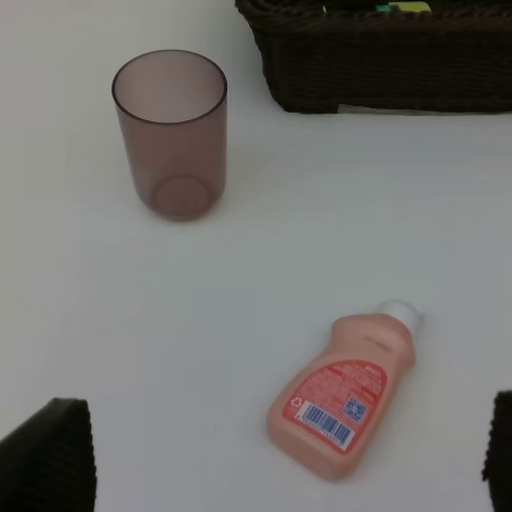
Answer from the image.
camera depth of the cup at (x=170, y=132):
383 millimeters
the pink bottle at (x=345, y=391) distance (gripper tips):
246 millimeters
sideways alignment to the cup at (x=170, y=132):
left: 61 millimeters
